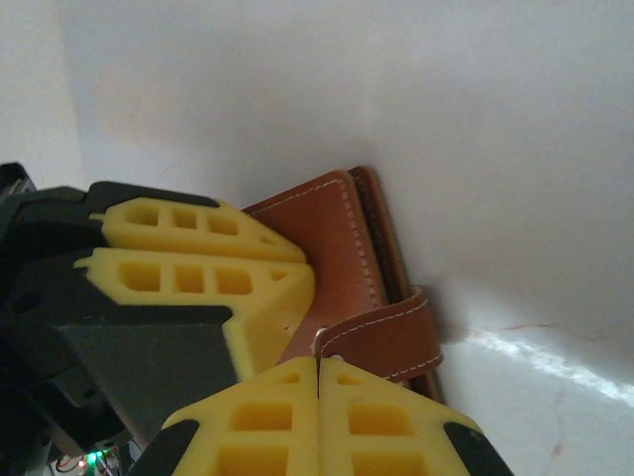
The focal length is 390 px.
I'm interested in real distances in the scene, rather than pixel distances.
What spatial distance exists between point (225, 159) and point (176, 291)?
0.305ft

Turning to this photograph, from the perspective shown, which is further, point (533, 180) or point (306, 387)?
point (533, 180)

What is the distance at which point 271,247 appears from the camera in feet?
0.41

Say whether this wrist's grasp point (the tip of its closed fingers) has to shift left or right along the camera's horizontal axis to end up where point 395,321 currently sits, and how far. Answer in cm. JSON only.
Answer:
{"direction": "right", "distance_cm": 2.1}

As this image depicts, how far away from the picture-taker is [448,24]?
10.1 cm

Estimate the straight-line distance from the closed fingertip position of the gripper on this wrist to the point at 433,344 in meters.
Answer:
0.04

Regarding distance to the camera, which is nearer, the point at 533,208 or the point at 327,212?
the point at 533,208

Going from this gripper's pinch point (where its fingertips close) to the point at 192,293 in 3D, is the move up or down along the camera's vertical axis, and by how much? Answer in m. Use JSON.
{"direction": "up", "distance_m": 0.019}

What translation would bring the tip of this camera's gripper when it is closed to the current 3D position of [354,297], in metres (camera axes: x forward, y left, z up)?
(0.027, -0.011, 0.015)

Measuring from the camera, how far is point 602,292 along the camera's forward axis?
90 mm

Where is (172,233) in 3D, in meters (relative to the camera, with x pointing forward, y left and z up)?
(0.115, 0.042, 0.001)

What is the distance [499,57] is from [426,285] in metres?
0.07

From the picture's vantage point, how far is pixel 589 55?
83 mm

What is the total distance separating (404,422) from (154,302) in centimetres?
6.1

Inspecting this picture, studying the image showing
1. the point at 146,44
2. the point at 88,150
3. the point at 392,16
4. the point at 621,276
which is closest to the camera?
the point at 621,276

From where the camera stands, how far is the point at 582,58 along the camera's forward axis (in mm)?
84

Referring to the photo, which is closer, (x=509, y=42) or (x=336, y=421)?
(x=336, y=421)

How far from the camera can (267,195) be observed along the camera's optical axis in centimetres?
16.3

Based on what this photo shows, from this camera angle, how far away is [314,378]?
0.08 m

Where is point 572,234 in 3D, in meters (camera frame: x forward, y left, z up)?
(0.092, -0.061, 0.001)

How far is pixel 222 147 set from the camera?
178 mm

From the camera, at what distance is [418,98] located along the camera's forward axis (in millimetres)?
111

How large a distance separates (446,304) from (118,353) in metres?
0.09

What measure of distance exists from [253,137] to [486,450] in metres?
0.14

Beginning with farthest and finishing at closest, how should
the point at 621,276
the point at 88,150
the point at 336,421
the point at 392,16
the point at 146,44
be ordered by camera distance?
the point at 88,150 > the point at 146,44 > the point at 392,16 > the point at 621,276 > the point at 336,421

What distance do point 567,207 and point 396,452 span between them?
0.07 meters

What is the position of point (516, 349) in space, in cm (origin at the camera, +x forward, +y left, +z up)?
(10.6, -5.5, -3.1)
